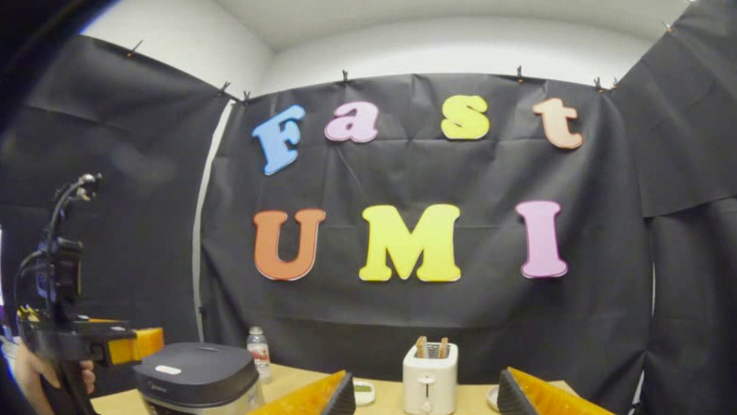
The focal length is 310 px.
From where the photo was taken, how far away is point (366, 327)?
3.130ft

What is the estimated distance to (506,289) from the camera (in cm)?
86.8

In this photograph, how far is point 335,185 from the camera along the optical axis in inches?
46.43

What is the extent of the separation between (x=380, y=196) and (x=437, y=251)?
323 mm

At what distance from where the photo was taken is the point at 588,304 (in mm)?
753

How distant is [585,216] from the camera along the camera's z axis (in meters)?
0.876

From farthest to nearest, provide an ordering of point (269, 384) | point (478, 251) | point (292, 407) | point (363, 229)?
point (363, 229), point (478, 251), point (269, 384), point (292, 407)

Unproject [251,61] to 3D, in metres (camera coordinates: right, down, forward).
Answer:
(-0.879, -1.213, 1.781)

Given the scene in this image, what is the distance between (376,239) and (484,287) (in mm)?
429

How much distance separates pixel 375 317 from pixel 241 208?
2.356 feet

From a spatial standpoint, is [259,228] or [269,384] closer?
[269,384]

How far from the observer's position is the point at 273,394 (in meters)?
0.636

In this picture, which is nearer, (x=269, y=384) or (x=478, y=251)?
(x=269, y=384)

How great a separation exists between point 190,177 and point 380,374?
121.6 cm

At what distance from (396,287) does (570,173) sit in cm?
81.8

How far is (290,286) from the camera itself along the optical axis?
1063 mm

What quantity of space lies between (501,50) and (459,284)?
1.497 meters

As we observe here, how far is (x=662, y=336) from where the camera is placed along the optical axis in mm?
534

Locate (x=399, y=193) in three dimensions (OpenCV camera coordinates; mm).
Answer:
(114, -63, 1134)

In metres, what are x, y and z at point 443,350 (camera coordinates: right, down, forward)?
(0.175, 0.389, 0.629)

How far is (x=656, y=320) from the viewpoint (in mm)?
592

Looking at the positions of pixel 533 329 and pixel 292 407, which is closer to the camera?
pixel 292 407

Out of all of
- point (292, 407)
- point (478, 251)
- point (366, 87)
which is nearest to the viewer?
point (292, 407)
